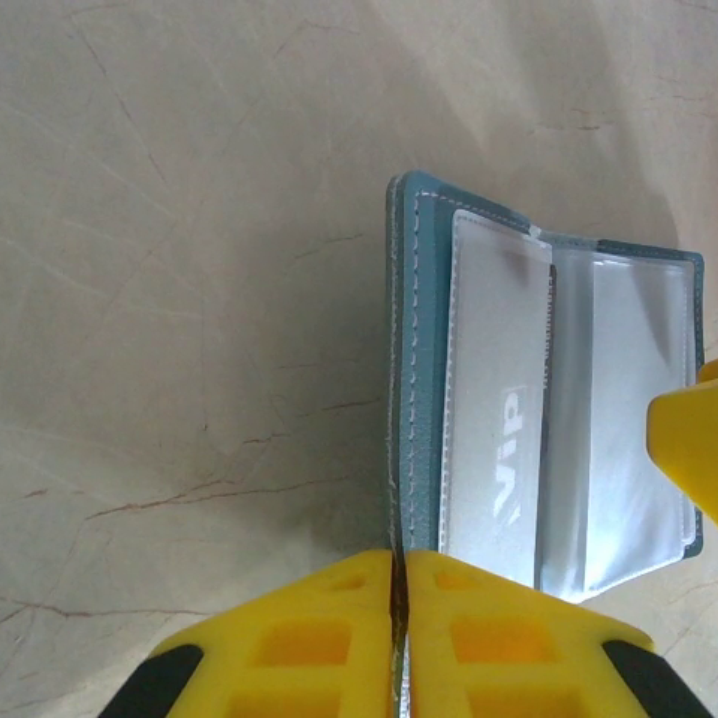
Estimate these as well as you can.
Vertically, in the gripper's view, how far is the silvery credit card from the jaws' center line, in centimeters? Up: 3.2 cm
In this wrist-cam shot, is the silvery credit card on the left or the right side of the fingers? Right
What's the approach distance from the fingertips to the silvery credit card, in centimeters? ~4.2 cm
